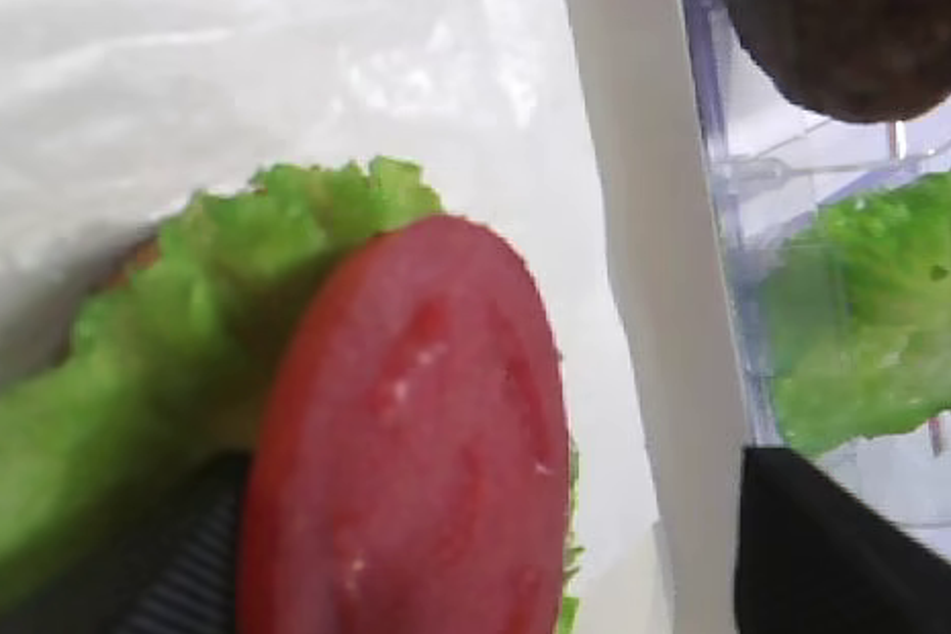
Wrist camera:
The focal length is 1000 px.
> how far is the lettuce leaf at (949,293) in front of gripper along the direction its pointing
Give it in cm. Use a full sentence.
Depth-wise, along the approach, the lettuce leaf at (949,293) lies in front of the fingers by 16 centimetres.
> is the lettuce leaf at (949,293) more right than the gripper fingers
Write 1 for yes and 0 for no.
1
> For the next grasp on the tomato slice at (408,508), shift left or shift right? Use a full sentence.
Relative to my fingers, the tomato slice at (408,508) is on my left.
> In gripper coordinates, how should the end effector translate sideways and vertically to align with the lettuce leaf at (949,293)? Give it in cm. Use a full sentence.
The in-plane displacement from the gripper axis to the lettuce leaf at (949,293) amounts to 13 centimetres to the right and 3 centimetres down.
